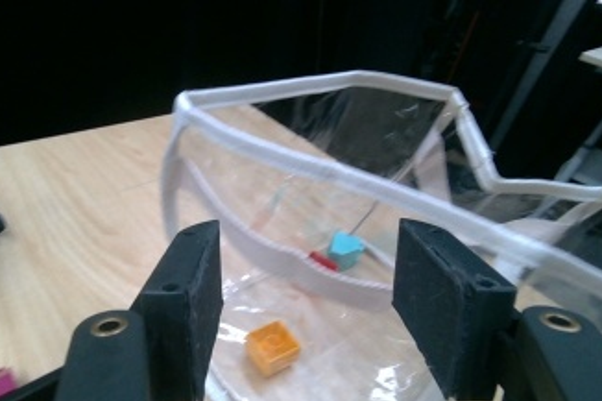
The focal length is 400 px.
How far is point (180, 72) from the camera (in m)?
1.524
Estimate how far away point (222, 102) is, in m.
0.223
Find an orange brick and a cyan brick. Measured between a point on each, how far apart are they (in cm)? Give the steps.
Orange brick: at (274, 344), depth ~ 32.1 cm
Cyan brick: at (346, 250), depth ~ 41.1 cm
Offset across the image ~ 10.1 cm
Depth offset = 41.1 - 32.1 = 9.0 cm
Straight-line distance = sqrt(offset across the image**2 + depth offset**2) = sqrt(10.1**2 + 9.0**2) = 13.5 cm
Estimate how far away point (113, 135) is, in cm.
56.6
